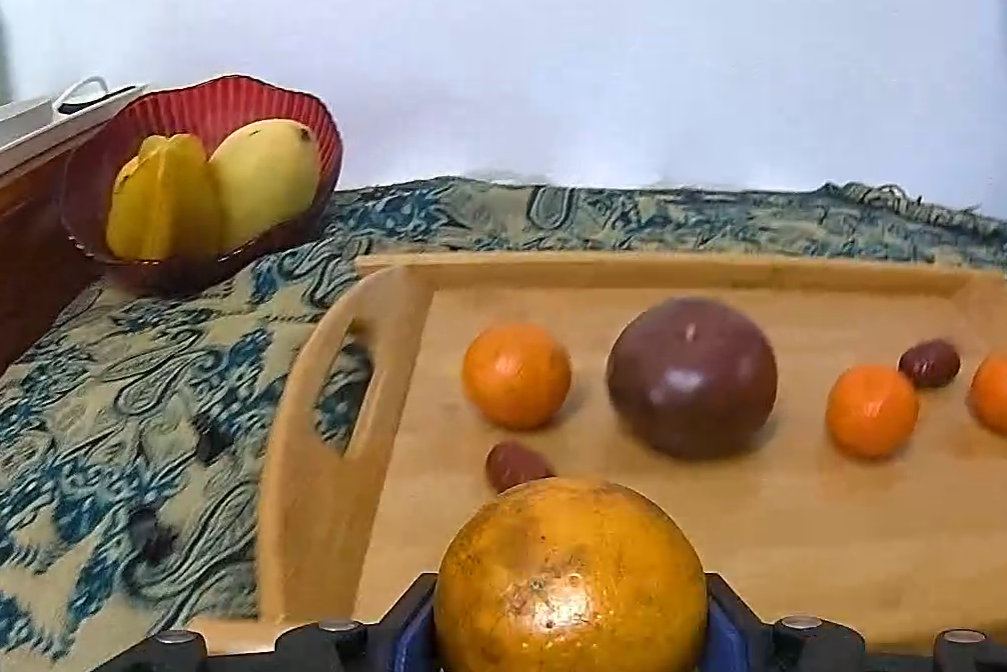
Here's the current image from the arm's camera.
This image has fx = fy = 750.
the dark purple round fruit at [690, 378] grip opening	6cm
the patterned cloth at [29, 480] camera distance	27cm
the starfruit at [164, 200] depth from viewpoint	39cm
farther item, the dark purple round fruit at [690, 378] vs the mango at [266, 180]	the mango
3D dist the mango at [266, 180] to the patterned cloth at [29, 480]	25cm
